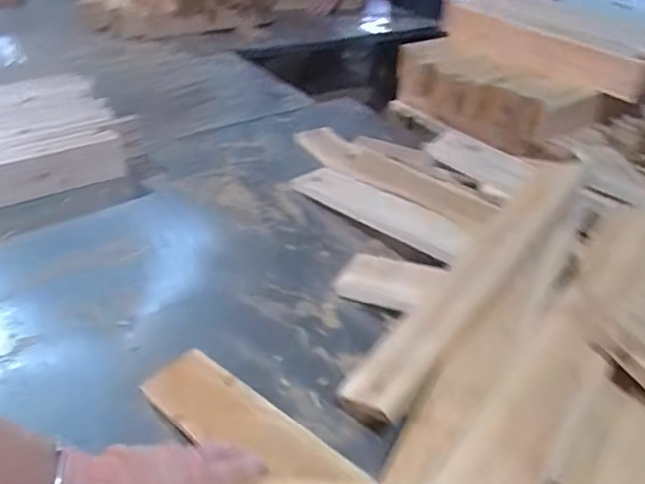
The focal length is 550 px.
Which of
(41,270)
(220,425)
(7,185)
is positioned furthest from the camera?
(7,185)

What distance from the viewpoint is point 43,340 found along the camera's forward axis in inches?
28.00

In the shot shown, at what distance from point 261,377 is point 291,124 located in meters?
0.750

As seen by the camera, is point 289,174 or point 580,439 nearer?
point 580,439

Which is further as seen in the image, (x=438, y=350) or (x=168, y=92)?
(x=168, y=92)

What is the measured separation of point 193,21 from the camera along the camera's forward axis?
184.5 centimetres

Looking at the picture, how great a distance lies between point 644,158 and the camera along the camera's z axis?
1311mm

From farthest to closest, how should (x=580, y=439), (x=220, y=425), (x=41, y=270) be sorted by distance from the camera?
(x=41, y=270) > (x=220, y=425) > (x=580, y=439)

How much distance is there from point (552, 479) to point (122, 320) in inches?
21.52

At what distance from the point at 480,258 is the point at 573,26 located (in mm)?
1108

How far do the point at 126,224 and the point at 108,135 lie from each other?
211 millimetres

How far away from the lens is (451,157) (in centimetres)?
110.0

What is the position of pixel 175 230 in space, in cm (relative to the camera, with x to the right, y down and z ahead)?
(-24.6, -1.9, 92.4)

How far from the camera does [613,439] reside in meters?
0.477

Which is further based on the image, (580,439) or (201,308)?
(201,308)

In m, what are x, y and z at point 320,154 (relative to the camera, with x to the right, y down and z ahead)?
(-0.005, -0.179, 1.133)

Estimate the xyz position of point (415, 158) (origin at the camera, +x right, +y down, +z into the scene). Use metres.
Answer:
(0.184, -0.167, 1.102)

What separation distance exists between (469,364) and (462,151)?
61.4 centimetres

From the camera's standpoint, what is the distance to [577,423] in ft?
1.605

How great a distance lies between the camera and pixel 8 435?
37.3cm

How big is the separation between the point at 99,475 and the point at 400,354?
33.8 centimetres

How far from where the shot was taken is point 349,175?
1050 millimetres

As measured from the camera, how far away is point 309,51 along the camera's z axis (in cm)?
212.3
